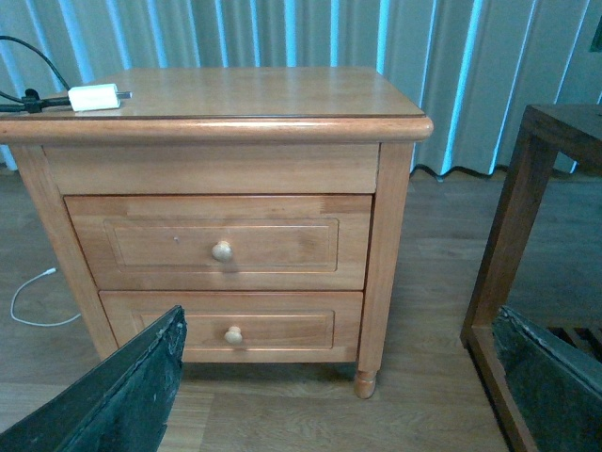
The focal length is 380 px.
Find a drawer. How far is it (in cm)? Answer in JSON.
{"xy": [143, 242], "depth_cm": 48.0}
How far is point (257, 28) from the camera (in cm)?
130.2
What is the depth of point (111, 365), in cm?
7.3
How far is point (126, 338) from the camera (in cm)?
57.4
